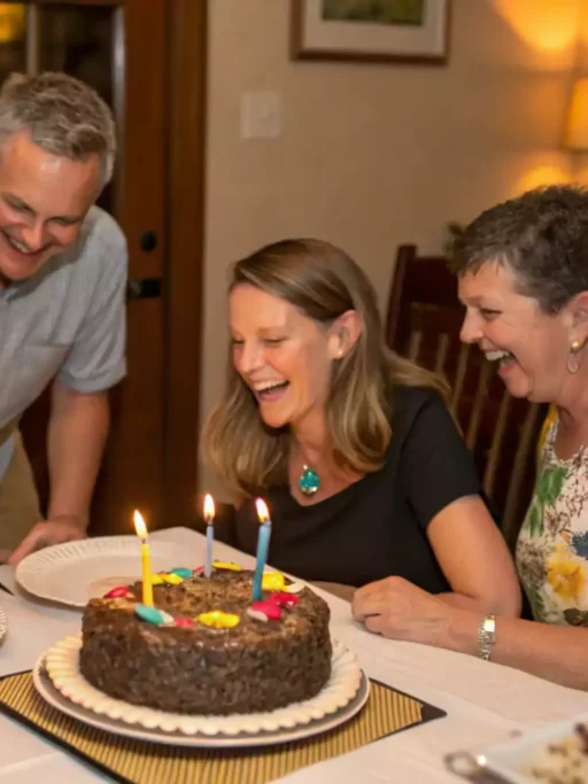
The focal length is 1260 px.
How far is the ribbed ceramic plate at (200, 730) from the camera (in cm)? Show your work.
Endpoints: (33, 685), (369, 691)
Real size ≈ 31.8 cm
Apparent size = √((369 − 33)² + (691 − 685)²) = 336 px
Distance = focal length × real size ÷ apparent size = 1260 × 31.8 ÷ 336 = 119.2 cm
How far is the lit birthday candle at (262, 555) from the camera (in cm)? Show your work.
Endpoints: (263, 499), (259, 601)
Real size ≈ 10.7 cm
Apparent size = √((263 − 259)² + (601 − 499)²) = 102 px
Distance = focal length × real size ÷ apparent size = 1260 × 10.7 ÷ 102 = 132.2 cm
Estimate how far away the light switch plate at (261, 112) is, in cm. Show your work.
Endpoints: (261, 90), (261, 139)
Real size ≈ 15.3 cm
Apparent size = 139 − 90 = 49 px
Distance = focal length × real size ÷ apparent size = 1260 × 15.3 ÷ 49 = 393.4 cm
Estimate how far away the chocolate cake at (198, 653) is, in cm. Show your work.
Endpoints: (80, 647), (331, 645)
Real size ≈ 24.3 cm
Apparent size = √((331 − 80)² + (647 − 645)²) = 251 px
Distance = focal length × real size ÷ apparent size = 1260 × 24.3 ÷ 251 = 122.0 cm
